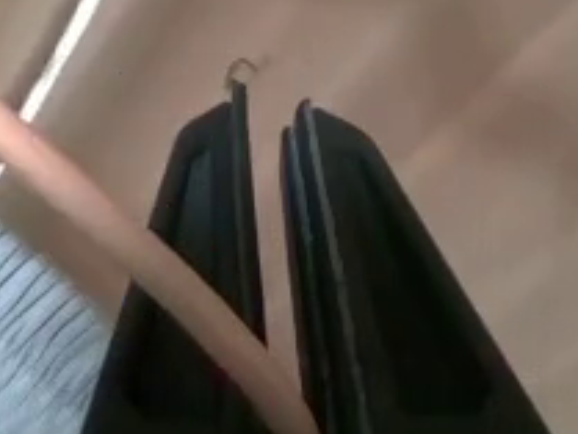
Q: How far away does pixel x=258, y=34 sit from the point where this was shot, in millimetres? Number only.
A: 566
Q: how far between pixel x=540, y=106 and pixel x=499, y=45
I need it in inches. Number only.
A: 1.7
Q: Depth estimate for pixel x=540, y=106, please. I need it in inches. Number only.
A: 20.6
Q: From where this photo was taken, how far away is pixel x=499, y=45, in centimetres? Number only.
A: 50.8
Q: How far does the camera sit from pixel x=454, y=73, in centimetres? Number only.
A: 52.6
